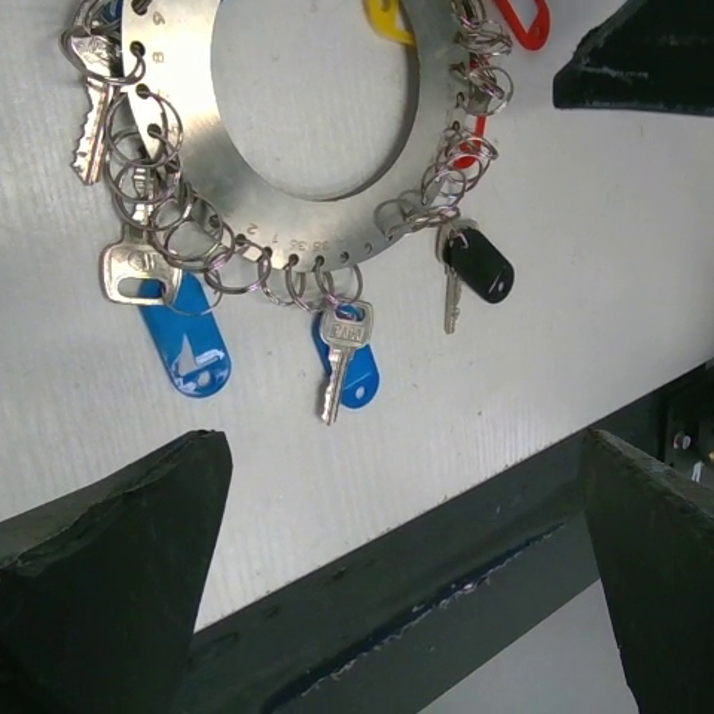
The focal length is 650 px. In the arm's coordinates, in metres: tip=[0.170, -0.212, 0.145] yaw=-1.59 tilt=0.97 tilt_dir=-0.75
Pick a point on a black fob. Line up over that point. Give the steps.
Black fob: pixel (481, 268)
Spot straight below the gripper: (183, 365)
Gap right in the picture ≈ 0.134 m
Gap up in the picture ≈ 0.029 m
Picture right, in the arm's axes = (cos(yaw), sin(yaw)) = (cos(-1.59), sin(-1.59)) = (-0.019, -1.000)
Picture up, in the arm's axes = (-sin(yaw), cos(yaw)) = (1.000, -0.019)
Move = gap right × picture right + gap up × picture up = 0.134 × (-0.019, -1.000) + 0.029 × (1.000, -0.019) = (0.026, -0.135) m
New position = tip + move = (0.170, -0.212) + (0.026, -0.135) = (0.196, -0.347) m
Length of the move = √(0.026² + (-0.135)²) = 0.137 m
Lined up already (within 0.02 m)? 0.137 ≥ 0.02, so no
